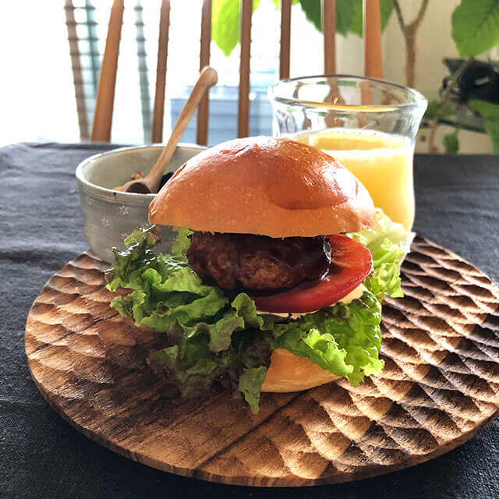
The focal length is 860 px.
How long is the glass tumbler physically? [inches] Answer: 3.6 inches
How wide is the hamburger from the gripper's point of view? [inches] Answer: 5.1 inches
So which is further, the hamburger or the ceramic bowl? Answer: the ceramic bowl
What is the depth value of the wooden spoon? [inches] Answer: 19.3 inches
